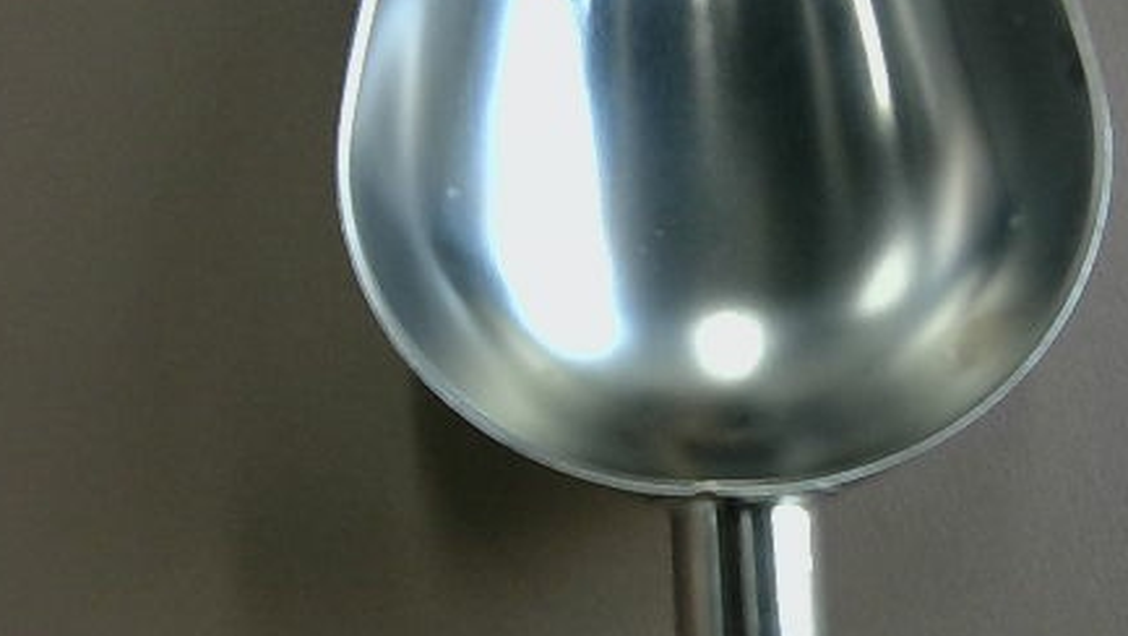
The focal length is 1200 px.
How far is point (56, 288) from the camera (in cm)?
19.3
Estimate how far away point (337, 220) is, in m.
0.19
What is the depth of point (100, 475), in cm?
19.0
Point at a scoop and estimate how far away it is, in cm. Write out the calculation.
Position in the image: (694, 311)
Endpoints: (397, 344), (1045, 344)
Size in the image = 1045 - 397 = 648 px
Actual size ≈ 8.0 cm
Depth = focal length · actual size / size in the image = 1200 · 8.0 / 648 = 14.8 cm
